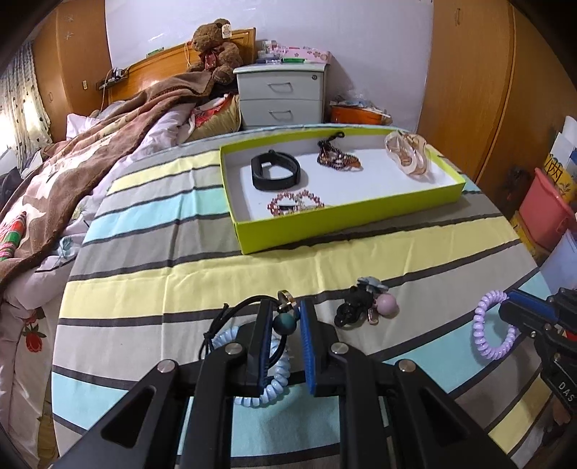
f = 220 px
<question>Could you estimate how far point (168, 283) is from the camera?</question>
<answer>Roughly 16cm.</answer>
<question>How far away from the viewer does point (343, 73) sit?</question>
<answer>Roughly 99cm.</answer>
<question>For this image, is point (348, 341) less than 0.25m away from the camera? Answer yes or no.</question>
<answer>Yes.</answer>
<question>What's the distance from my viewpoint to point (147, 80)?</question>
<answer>Roughly 109cm.</answer>
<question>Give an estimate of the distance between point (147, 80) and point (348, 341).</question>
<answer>Roughly 200cm.</answer>
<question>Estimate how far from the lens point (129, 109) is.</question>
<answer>Roughly 81cm.</answer>
